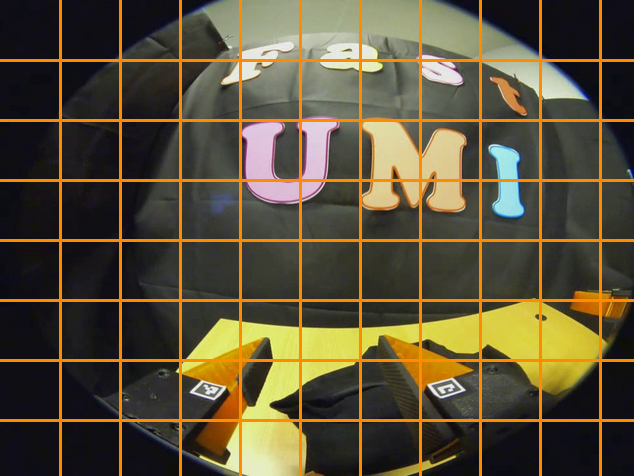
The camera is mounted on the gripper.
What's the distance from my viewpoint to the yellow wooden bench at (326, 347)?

~37.5cm

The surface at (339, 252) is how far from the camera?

~55.9cm

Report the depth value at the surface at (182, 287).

~60.0cm

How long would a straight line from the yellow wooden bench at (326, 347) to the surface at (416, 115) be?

~74.0cm

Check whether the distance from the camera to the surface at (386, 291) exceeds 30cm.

Yes

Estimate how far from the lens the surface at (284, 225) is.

~56.6cm

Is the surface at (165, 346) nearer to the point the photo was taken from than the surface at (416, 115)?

No

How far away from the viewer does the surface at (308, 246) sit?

~56.5cm

